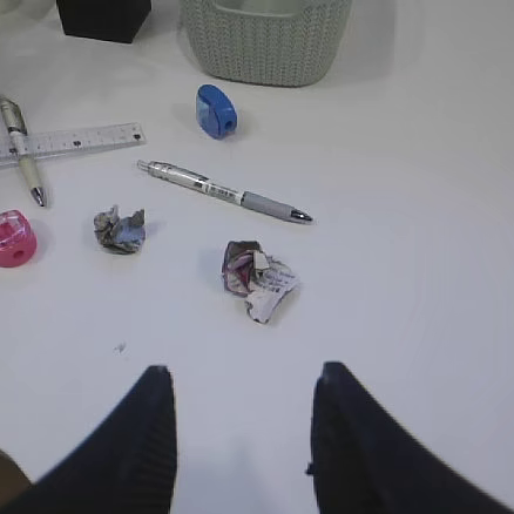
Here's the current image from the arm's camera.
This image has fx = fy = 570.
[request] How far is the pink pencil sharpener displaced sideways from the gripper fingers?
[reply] left by 16.2 cm
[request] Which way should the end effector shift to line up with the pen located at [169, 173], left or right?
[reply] left
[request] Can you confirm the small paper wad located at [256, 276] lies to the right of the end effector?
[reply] yes
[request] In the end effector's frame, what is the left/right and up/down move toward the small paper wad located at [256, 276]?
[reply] right by 1.5 cm and down by 9.8 cm
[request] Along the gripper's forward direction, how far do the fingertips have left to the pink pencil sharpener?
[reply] 28.4 cm
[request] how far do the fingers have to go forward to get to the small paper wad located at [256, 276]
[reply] 24.8 cm
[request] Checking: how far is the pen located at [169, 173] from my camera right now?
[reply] 45.8 cm
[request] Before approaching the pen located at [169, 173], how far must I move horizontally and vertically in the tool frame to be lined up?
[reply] left by 5.1 cm and down by 5.4 cm
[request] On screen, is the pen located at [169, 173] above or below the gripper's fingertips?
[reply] above
